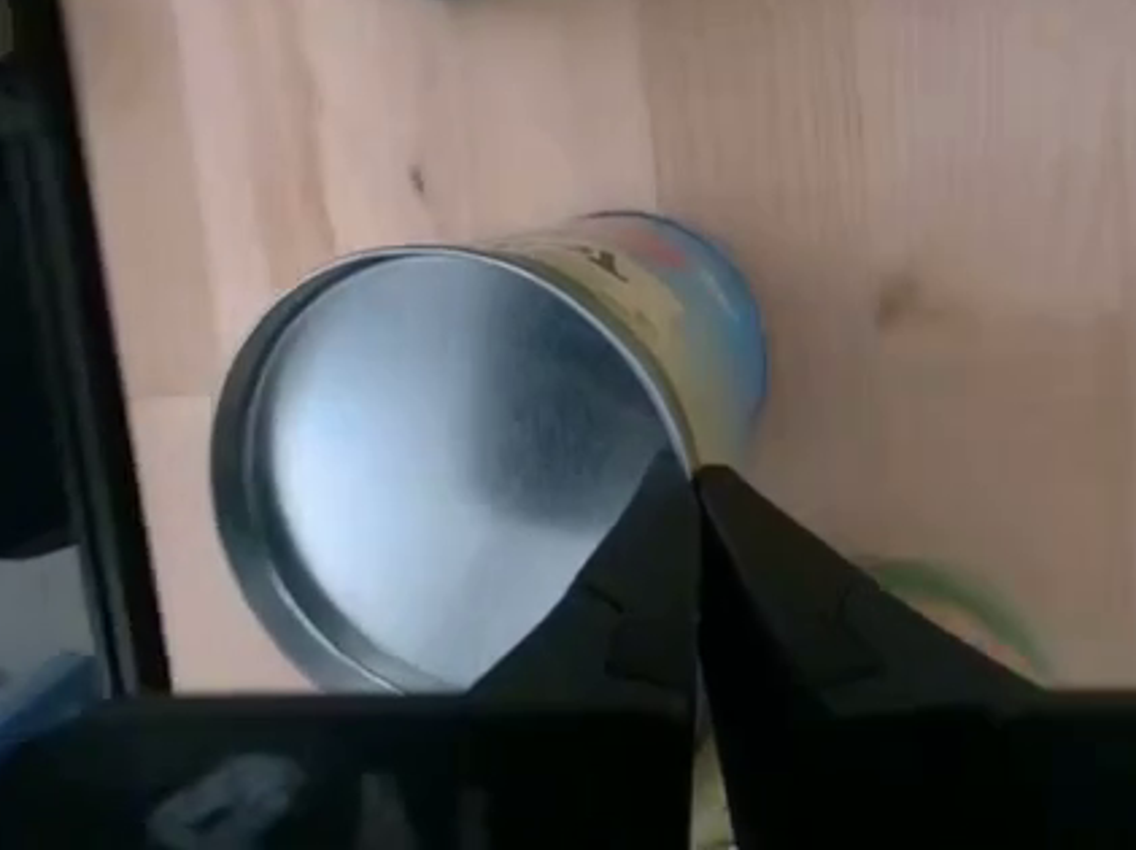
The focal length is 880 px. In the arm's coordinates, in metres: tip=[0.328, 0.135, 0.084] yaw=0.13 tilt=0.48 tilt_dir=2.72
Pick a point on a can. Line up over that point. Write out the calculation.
Can: pixel (468, 381)
Going straight down, the gripper lands at: (838, 405)
Gap right in the picture ≈ -0.029 m
Gap up in the picture ≈ 0.016 m
Picture right, in the arm's axes = (cos(yaw), sin(yaw)) = (cos(0.13), sin(0.13)) = (0.992, 0.130)
Picture up, in the arm's axes = (-sin(yaw), cos(yaw)) = (-0.130, 0.992)
Move = gap right · picture right + gap up · picture up = -0.029 · (0.992, 0.130) + 0.016 · (-0.130, 0.992) = (-0.031, 0.012) m
Goal = tip + move = (0.328, 0.135) + (-0.031, 0.012) = (0.297, 0.147) m
Distance to move = √((-0.031)² + 0.012²) = 0.033 m
Lined up before moving (within 0.02 m)? 0.033 ≥ 0.02, so no
